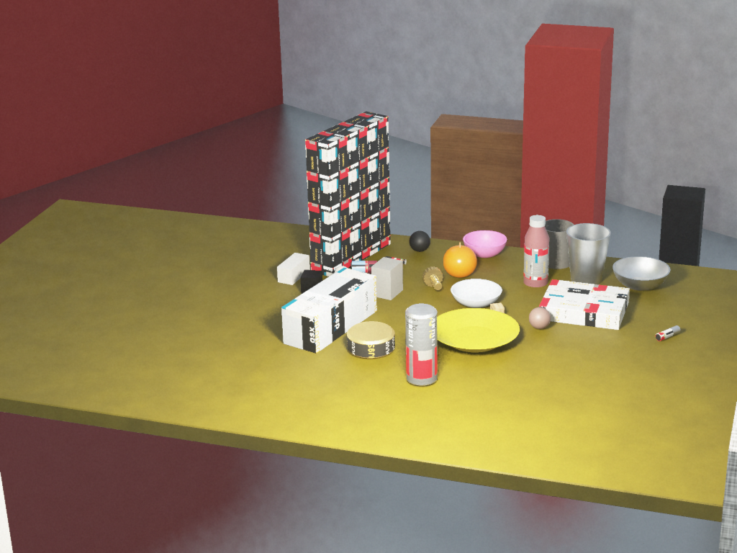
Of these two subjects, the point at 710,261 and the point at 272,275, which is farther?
the point at 710,261

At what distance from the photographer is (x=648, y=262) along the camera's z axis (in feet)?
9.179

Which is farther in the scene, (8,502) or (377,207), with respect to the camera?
(8,502)

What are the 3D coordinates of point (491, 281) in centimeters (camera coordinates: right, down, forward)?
(23.3, 0.9, 274.0)

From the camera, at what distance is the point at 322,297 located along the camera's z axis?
258.5 cm

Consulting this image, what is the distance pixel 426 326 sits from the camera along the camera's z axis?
93.90 inches

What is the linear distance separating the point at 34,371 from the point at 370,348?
0.588m

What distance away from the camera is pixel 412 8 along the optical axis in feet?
19.588

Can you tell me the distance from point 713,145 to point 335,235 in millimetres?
2728

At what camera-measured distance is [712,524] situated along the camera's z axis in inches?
143.41

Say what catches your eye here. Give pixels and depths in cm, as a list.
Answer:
- block (293,268): 279.9 cm
- can (371,340): 251.8 cm

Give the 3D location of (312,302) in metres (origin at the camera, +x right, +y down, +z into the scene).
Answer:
(-0.101, 0.047, 2.568)

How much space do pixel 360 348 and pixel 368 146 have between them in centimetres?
48.5

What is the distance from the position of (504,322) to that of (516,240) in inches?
86.39

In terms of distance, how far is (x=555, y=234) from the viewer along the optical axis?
2814 millimetres

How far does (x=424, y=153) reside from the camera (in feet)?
20.021

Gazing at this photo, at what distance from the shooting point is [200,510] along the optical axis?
147.73 inches

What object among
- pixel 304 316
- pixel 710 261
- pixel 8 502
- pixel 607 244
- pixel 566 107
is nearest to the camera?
pixel 304 316
